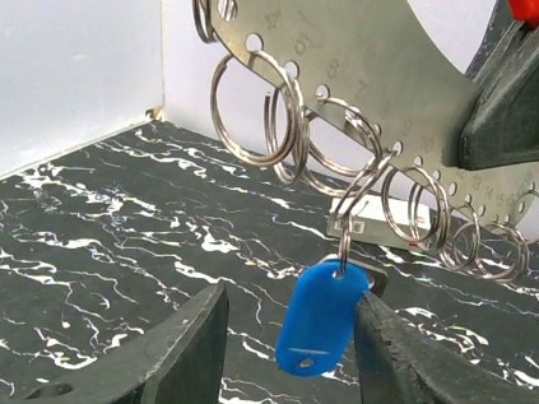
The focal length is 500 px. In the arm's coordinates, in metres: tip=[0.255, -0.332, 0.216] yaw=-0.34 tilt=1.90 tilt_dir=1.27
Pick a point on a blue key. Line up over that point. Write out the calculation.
Blue key: at (319, 323)
Going straight down, the gripper lands at: (287, 303)
Gap right in the picture ≈ 0.010 m
Gap up in the picture ≈ -0.001 m
Picture right, in the arm's axes = (cos(yaw), sin(yaw)) = (cos(-0.34), sin(-0.34)) = (0.943, -0.333)
Picture up, in the arm's axes = (-sin(yaw), cos(yaw)) = (0.333, 0.943)
Move = gap right · picture right + gap up · picture up = 0.010 · (0.943, -0.333) + (-0.001) · (0.333, 0.943) = (0.009, -0.004) m
New position = tip + move = (0.255, -0.332) + (0.009, -0.004) = (0.264, -0.336) m
Distance to move = √(0.009² + (-0.004)²) = 0.010 m
Lined up before moving (within 0.02 m)? 0.010 < 0.02, so yes
